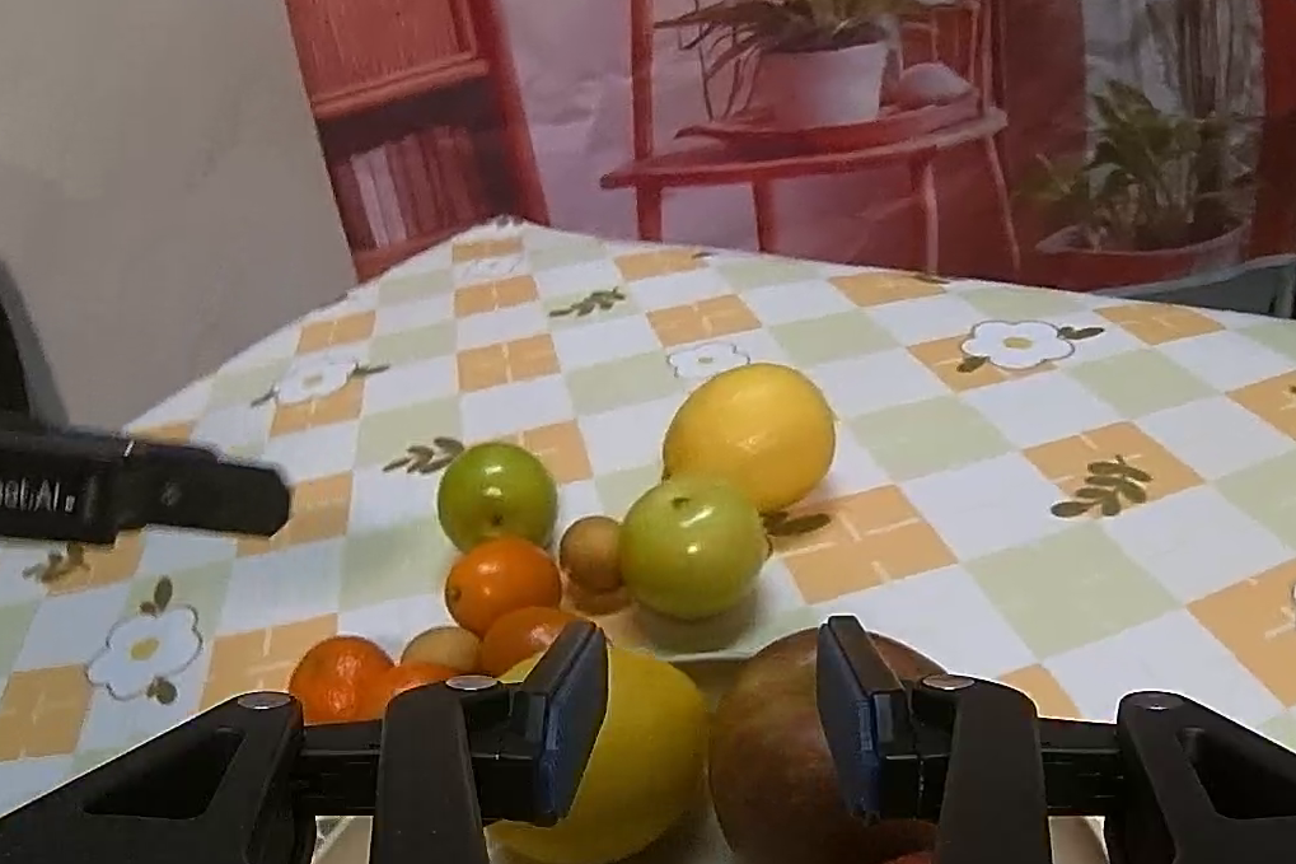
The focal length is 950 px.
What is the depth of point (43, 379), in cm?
118.5
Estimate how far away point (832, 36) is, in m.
0.930
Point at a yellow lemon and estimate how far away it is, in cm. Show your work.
Location: (753, 426)
Edges: (683, 404), (831, 460)
Span in pixels = √((831 - 683)² + (460 - 404)²) = 158 px
True span ≈ 5.7 cm
Distance = focal length · true span / span in pixels = 950 · 5.7 / 158 = 34.3 cm
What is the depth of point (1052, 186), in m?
1.059
